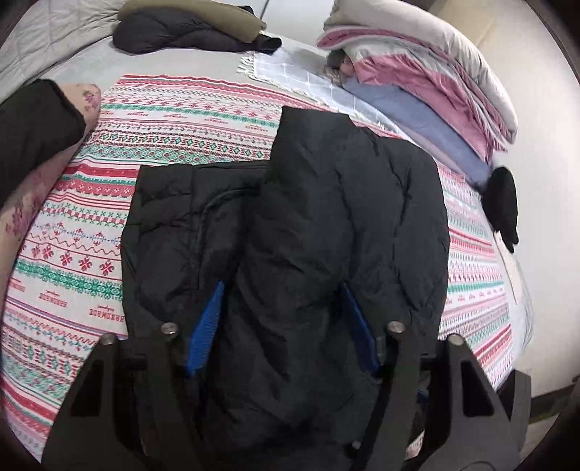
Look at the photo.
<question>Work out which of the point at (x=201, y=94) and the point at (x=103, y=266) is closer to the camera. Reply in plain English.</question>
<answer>The point at (x=103, y=266) is nearer.</answer>
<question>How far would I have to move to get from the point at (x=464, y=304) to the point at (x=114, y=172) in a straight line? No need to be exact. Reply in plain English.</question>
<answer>It comes to 66 cm.</answer>
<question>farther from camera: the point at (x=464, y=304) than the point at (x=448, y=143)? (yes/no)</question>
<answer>No.</answer>
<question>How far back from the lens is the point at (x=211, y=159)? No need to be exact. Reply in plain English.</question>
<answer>It's 29 cm away.</answer>
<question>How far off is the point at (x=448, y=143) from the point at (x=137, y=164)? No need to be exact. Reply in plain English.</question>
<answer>Close to 93 cm.</answer>
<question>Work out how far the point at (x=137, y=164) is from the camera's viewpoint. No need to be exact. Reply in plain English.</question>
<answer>Estimated at 24 cm.</answer>
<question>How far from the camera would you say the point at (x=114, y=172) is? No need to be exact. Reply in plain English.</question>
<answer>The camera is 22 cm from the point at (x=114, y=172).</answer>
